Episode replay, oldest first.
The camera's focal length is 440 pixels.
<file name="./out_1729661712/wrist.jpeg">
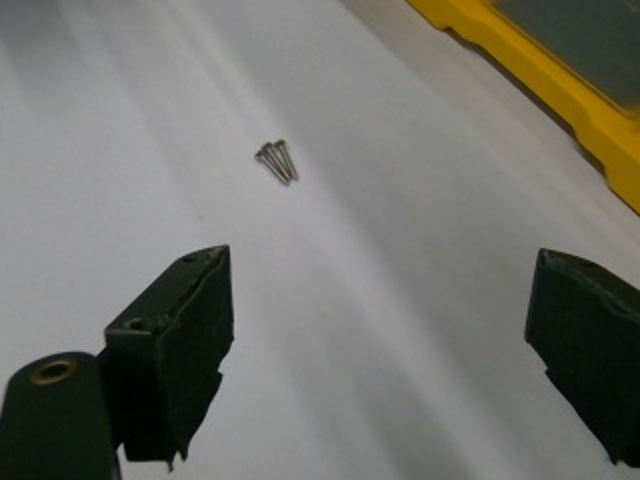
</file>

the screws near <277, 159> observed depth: 23.3 centimetres
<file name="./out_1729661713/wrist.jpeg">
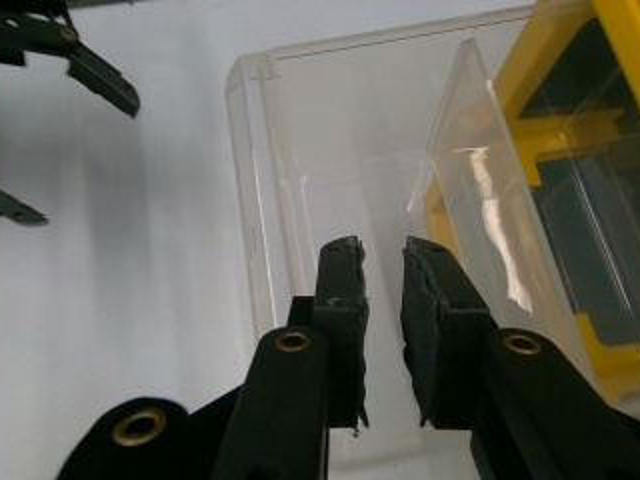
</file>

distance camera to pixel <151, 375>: 29.4 centimetres
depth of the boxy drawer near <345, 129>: 17.1 centimetres
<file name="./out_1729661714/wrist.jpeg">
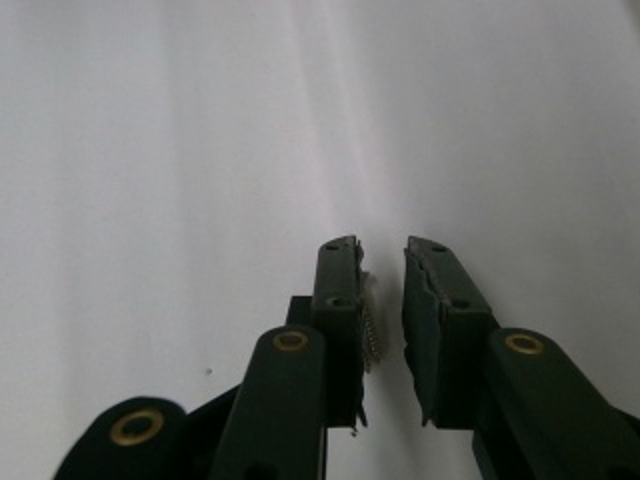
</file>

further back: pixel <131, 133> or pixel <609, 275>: Pixel <131, 133>
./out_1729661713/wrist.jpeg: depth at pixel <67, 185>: 34.1 centimetres
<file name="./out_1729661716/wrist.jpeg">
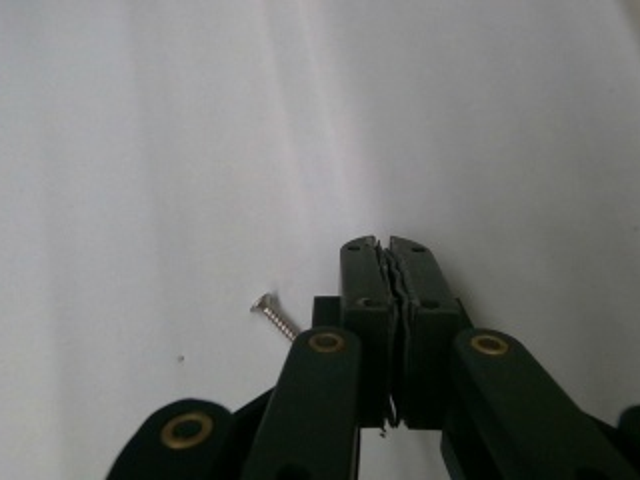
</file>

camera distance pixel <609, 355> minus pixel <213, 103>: -3.1 centimetres
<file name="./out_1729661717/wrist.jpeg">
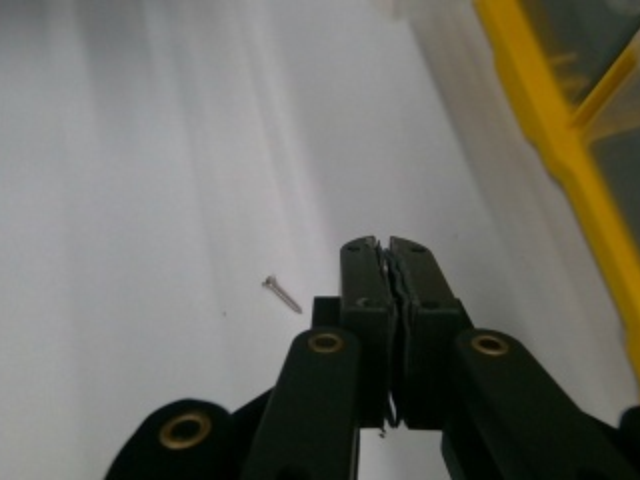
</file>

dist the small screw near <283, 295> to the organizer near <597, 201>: 16.1 centimetres
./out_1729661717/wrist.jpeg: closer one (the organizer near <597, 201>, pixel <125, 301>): The organizer near <597, 201>
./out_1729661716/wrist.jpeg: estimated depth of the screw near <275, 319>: 12.2 centimetres
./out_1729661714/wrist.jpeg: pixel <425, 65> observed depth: 13.3 centimetres
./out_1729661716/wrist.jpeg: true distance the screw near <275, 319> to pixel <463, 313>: 5.7 centimetres
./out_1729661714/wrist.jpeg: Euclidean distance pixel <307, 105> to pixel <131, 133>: 6.0 centimetres
